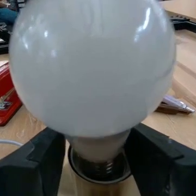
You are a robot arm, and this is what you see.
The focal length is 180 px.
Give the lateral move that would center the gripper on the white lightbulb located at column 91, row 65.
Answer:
Left: 0.007 metres
